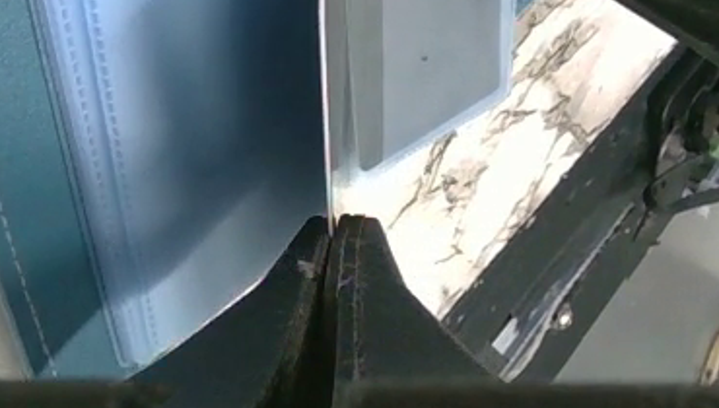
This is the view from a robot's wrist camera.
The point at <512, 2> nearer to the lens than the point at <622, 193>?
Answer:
yes
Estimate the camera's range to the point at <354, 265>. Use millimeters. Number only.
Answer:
116
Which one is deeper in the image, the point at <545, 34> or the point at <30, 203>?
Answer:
point at <545, 34>
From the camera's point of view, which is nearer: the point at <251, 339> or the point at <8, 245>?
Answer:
point at <251, 339>
